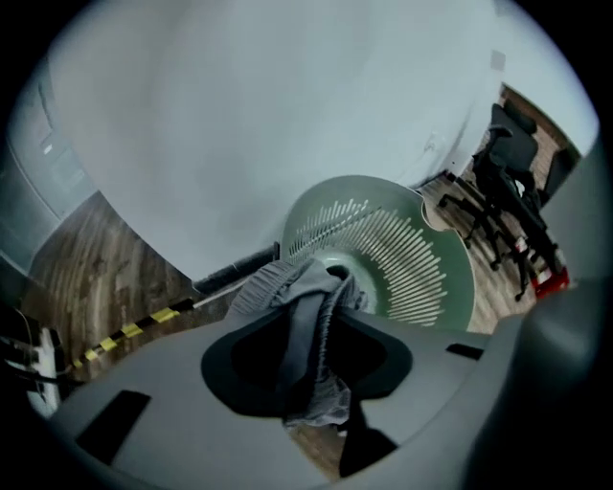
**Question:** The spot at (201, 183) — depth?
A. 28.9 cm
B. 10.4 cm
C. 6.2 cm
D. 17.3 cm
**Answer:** D. 17.3 cm

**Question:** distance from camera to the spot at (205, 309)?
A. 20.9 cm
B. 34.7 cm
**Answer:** B. 34.7 cm

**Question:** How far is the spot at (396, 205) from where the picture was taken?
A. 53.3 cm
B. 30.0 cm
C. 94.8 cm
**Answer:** B. 30.0 cm

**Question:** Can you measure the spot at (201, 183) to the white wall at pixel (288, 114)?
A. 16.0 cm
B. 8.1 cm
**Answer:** A. 16.0 cm

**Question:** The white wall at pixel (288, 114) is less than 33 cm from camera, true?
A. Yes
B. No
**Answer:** A. Yes

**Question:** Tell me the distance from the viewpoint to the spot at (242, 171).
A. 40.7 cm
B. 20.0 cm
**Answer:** B. 20.0 cm

